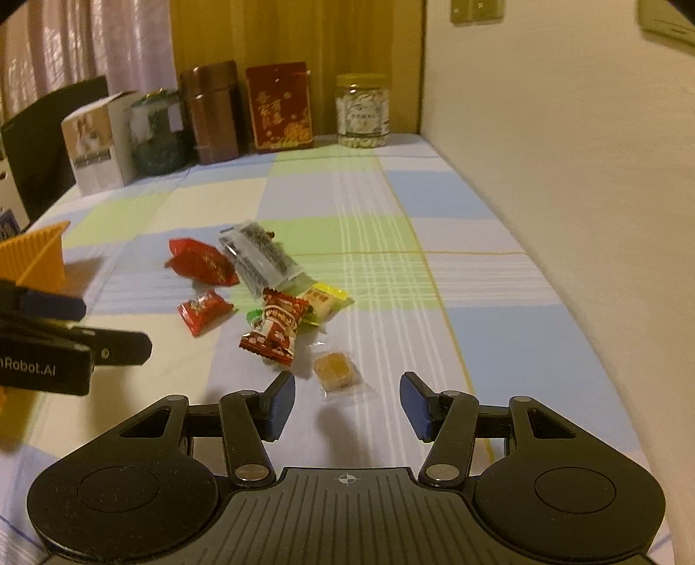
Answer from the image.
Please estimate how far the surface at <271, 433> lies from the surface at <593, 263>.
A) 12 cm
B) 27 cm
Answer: B)
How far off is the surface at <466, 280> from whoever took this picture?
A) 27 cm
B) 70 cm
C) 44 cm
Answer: A)
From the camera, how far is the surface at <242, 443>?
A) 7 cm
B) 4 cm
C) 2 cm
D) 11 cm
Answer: A)
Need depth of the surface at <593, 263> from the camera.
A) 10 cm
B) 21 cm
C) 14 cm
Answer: B)
